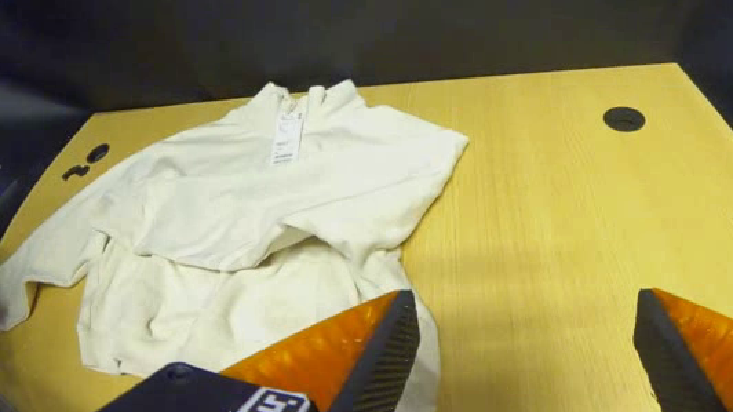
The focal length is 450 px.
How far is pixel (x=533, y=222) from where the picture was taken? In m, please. 0.420 m, roughly.
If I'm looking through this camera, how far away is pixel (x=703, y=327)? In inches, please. Maybe 3.9 in.
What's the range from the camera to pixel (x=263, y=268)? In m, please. That's 0.446 m.
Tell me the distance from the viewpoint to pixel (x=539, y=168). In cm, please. 46.8 cm, roughly.
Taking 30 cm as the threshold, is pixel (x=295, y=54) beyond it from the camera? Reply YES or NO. YES.
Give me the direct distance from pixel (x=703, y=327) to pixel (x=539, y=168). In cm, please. approx 39.4 cm
